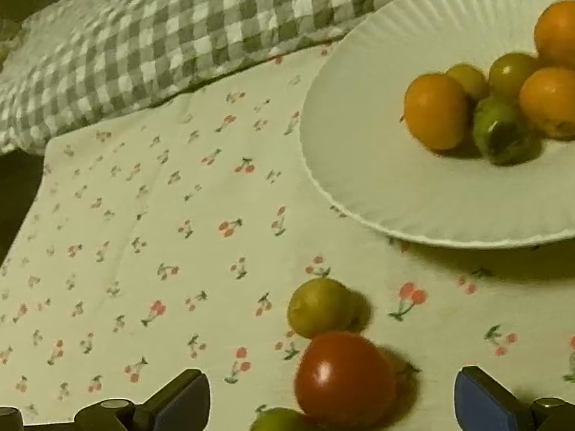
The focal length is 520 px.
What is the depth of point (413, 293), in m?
0.222
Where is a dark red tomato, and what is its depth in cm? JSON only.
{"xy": [345, 382], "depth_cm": 18.3}
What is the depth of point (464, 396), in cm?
11.9
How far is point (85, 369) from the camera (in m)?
0.287
